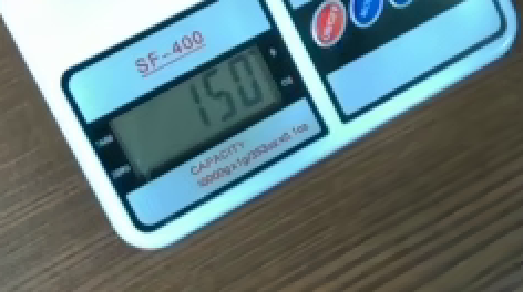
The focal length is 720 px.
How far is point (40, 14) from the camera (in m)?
0.215
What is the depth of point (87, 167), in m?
0.217
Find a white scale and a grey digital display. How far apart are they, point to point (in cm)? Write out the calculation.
White scale: at (227, 54), depth ≈ 22.5 cm
Grey digital display: at (222, 100), depth ≈ 22.5 cm
Gap in the image plane ≈ 1.5 cm
Depth gap = 22.5 − 22.5 = 0.0 cm
Straight-line distance = √(gap in the image plane² + depth gap²) = √(1.5² + 0.0²) = 1.5 cm
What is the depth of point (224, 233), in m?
0.241
